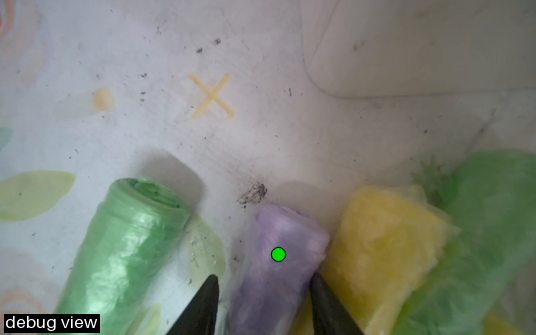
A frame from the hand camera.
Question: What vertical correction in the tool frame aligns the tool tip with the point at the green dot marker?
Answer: Up by 0.9 inches.

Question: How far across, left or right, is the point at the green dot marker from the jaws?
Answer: Right by 0.2 inches.

